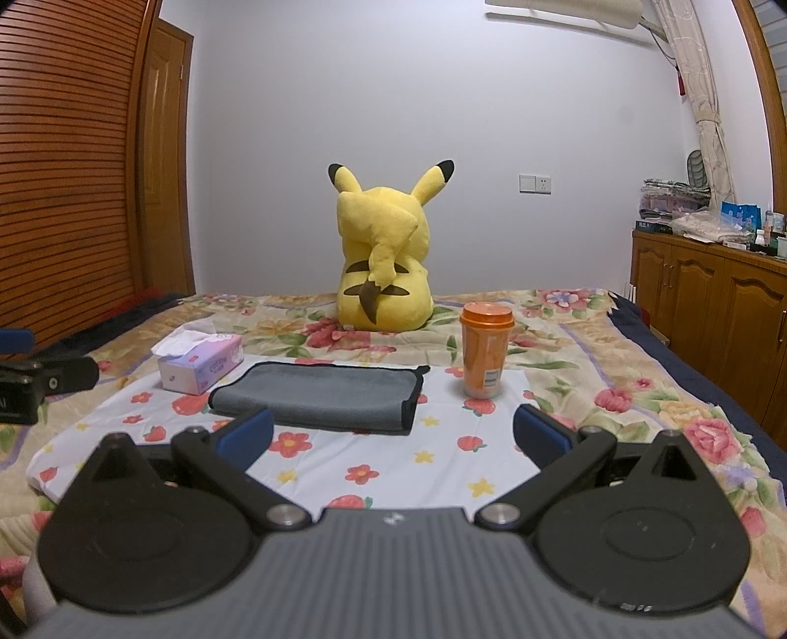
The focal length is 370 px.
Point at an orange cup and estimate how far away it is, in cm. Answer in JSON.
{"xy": [487, 325], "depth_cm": 49.5}
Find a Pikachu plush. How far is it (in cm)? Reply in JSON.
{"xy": [383, 229], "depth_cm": 79.8}
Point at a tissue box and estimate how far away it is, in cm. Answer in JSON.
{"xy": [190, 373], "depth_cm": 51.8}
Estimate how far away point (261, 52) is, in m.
1.556
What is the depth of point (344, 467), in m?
0.387
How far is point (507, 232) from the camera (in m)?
1.753
